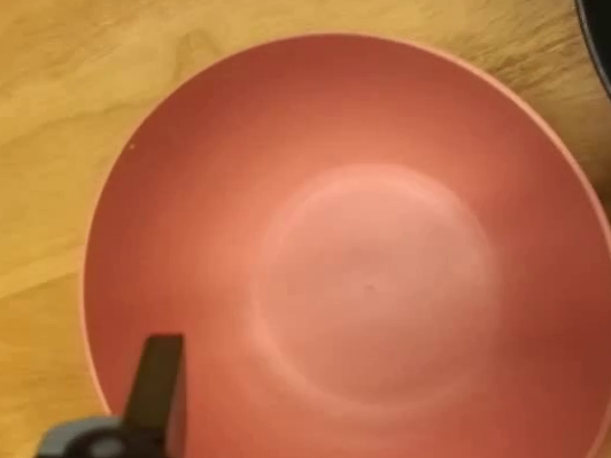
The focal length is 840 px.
Depth of the point at (49, 303) from the viewer?
=> 36.8 centimetres
What's the depth of the point at (330, 163) in this frame?
=> 31.4 centimetres
Do you think the point at (137, 211) or the point at (48, 54) is closer to the camera?
=> The point at (137, 211)
